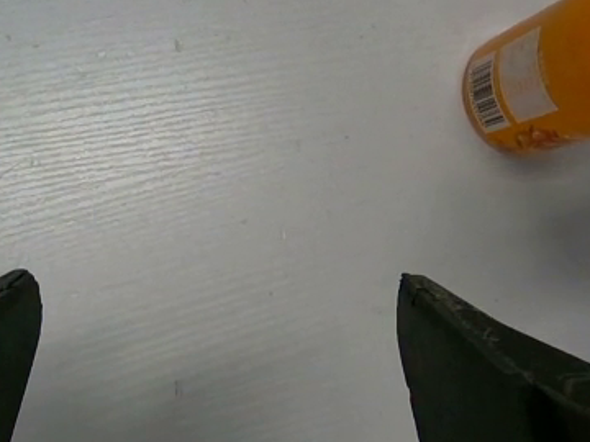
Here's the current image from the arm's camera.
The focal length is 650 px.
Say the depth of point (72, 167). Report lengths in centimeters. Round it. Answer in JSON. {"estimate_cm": 27}
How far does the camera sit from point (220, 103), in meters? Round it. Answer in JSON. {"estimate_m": 0.29}
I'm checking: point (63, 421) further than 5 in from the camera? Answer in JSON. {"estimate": true}
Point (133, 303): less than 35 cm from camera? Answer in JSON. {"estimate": true}
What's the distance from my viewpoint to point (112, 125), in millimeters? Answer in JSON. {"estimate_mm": 273}
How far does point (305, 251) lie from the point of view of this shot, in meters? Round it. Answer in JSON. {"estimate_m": 0.30}
